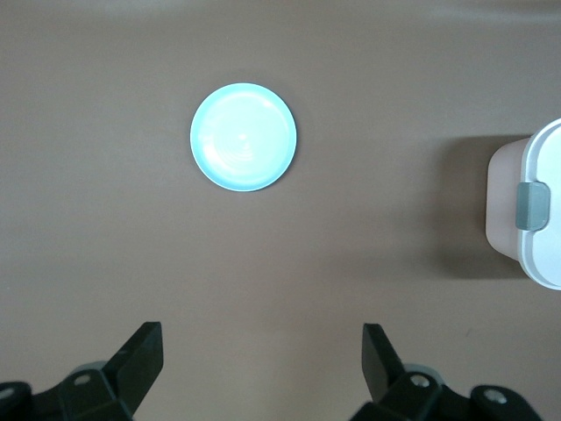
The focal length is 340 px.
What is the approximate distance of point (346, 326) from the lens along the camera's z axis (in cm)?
63.8

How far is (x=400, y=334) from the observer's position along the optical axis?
0.637 metres

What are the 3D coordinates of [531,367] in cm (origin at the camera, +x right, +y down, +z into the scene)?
(47.0, 28.9, 63.7)

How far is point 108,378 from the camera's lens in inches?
4.41

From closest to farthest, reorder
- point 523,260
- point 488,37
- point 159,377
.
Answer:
point 523,260
point 488,37
point 159,377

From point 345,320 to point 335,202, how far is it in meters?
0.224

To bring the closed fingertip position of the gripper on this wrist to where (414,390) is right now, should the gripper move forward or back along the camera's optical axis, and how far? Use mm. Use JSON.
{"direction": "back", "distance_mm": 64}

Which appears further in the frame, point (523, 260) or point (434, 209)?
point (434, 209)

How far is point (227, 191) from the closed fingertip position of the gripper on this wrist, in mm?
473

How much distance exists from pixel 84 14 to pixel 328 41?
1.408 ft

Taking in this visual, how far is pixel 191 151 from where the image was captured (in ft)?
2.005

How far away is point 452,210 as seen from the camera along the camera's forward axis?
610 mm

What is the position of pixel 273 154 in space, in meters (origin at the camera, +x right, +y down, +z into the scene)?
(-0.018, -0.104, 0.598)

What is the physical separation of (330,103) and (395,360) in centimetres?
53.8

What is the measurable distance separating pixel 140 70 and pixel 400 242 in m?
0.558

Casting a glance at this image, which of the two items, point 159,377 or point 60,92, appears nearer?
point 60,92

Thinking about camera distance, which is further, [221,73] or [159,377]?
[159,377]

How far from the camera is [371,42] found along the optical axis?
0.583m

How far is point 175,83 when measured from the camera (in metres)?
0.599

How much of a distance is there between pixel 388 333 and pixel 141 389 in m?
0.590

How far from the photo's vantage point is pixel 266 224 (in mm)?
621

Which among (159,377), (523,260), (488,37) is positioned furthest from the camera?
(159,377)

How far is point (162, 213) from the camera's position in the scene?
2.048ft

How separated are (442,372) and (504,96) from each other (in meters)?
0.516

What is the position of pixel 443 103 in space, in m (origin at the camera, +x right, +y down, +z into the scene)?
(0.280, -0.193, 0.590)

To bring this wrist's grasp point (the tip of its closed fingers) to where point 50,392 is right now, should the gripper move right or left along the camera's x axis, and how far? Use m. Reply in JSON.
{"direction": "left", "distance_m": 0.064}

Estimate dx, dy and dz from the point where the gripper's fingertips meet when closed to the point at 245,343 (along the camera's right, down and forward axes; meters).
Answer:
(-0.061, 0.184, 0.482)
